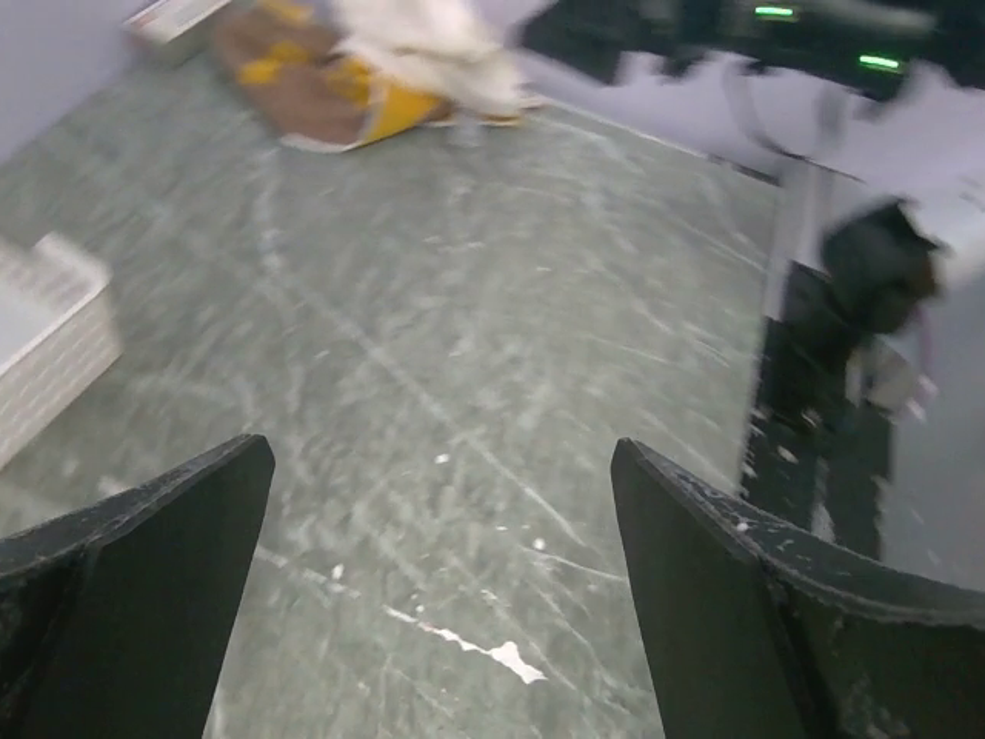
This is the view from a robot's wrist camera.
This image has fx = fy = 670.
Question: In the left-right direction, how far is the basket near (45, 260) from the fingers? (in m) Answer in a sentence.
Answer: Measured left/right from the fingertips, the basket near (45, 260) sits 0.292 metres to the left.

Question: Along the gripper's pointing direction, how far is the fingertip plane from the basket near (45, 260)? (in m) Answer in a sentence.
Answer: Measured along the approach axis, the fingertips are short of the basket near (45, 260) by 0.271 metres.

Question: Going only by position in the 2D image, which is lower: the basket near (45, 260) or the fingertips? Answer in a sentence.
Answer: The fingertips are lower in the 2D image.

